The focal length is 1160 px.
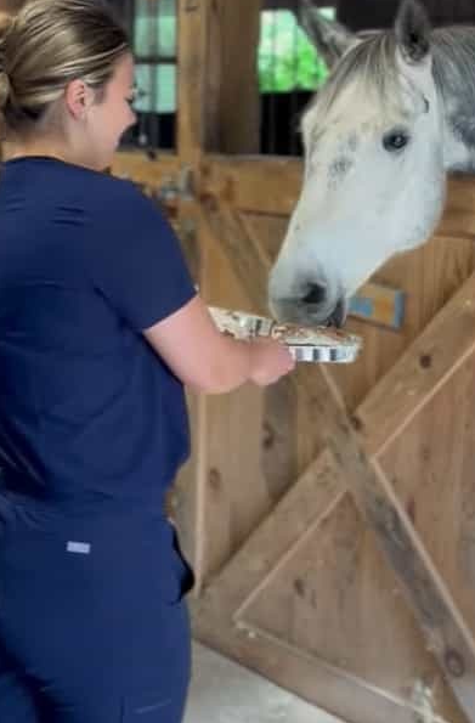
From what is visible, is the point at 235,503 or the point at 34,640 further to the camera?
the point at 235,503

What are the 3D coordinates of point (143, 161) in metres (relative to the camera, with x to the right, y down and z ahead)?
(-0.26, -0.56, 3.24)

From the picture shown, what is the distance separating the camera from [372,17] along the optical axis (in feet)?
20.2

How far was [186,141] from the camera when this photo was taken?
3.07m

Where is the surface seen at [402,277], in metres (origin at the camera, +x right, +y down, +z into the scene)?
(0.37, -0.19, 2.59)

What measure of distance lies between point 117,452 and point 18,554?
18cm

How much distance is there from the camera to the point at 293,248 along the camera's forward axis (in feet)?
7.25

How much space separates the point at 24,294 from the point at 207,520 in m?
1.89

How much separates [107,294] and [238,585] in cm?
185

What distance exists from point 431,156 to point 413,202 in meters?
0.10

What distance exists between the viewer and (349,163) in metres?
2.19

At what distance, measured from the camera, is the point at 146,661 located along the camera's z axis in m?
1.51

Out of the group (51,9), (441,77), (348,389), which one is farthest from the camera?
(348,389)

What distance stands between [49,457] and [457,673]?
1419 mm

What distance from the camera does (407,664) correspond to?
106 inches

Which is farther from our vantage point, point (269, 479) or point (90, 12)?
point (269, 479)

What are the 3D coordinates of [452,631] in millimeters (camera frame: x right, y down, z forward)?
(463, 579, 2550)

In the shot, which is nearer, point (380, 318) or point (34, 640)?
point (34, 640)

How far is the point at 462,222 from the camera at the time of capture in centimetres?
241

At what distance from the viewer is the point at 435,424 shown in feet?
8.36

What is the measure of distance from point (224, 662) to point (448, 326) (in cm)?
118

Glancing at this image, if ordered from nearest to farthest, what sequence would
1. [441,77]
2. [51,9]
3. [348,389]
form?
[51,9]
[441,77]
[348,389]

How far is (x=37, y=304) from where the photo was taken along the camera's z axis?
140 cm
